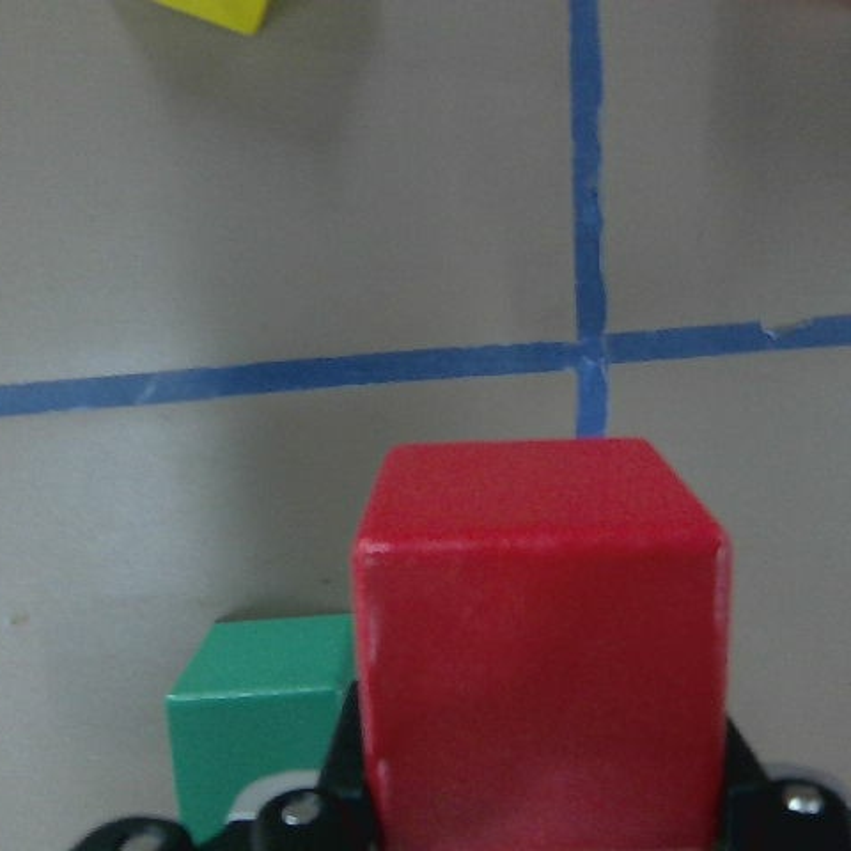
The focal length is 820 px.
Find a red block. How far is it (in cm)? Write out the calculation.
Location: (539, 580)
Edge pixels: (359, 647), (726, 643)
Size in pixels = √((726 − 359)² + (647 − 643)²) = 367 px
True size ≈ 5.0 cm
Distance from the camera = focal length × true size / size in pixels = 820 × 5.0 / 367 = 11.2 cm
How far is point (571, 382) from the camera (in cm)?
26.3
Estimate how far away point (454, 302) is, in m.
0.257
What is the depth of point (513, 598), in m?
0.109
